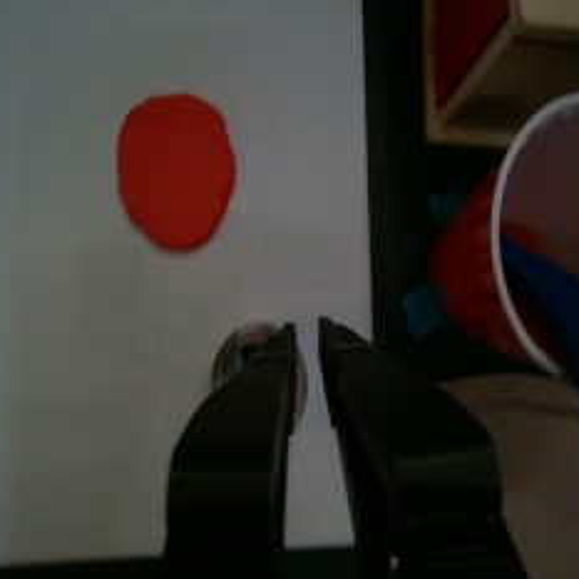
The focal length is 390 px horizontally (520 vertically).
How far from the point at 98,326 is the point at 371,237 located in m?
0.176

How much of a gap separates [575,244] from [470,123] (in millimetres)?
84

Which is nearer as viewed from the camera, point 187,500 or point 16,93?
point 187,500

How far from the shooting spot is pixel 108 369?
23.3 cm

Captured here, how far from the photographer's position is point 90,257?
23.8cm

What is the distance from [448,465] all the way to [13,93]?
288 mm

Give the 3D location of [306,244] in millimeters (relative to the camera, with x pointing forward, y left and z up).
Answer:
(250, -11, 21)

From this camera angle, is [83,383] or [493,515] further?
[83,383]

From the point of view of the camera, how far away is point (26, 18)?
24.5 cm

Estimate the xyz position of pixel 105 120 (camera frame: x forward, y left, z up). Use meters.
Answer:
(0.245, 0.117, 0.080)

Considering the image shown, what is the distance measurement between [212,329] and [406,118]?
0.167 m

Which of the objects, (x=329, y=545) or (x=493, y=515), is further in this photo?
(x=329, y=545)

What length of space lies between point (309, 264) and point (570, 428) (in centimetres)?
19.3

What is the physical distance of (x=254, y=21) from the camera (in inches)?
10.21

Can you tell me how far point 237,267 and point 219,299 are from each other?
0.019 meters

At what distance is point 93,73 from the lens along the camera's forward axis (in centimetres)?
24.7

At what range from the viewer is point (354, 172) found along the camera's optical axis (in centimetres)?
25.7

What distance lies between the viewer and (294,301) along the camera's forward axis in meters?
0.246

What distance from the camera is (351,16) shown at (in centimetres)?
26.6

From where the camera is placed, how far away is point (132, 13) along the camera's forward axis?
25.2cm

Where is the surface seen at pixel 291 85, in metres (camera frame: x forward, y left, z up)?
(0.258, -0.002, 0.101)
